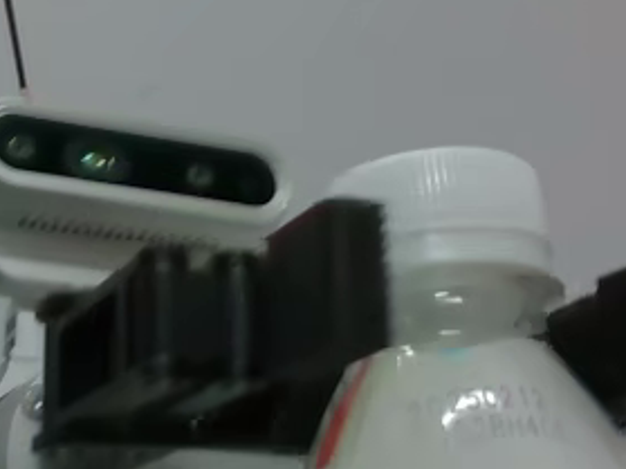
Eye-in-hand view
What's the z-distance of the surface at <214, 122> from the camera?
787 millimetres
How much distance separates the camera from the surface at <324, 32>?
794 millimetres
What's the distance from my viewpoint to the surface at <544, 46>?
819 millimetres
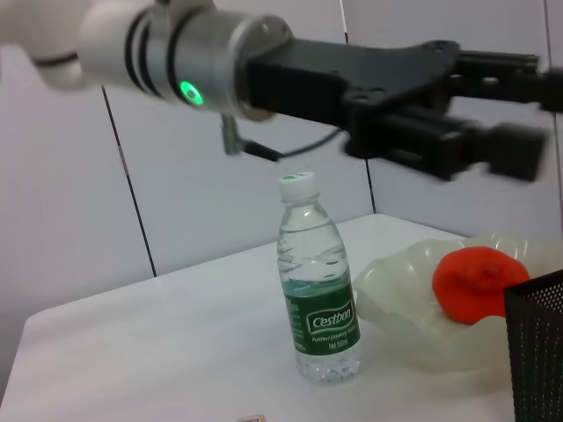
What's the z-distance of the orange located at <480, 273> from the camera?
482 millimetres
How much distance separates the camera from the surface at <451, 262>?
513 millimetres
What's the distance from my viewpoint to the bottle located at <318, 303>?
438 millimetres
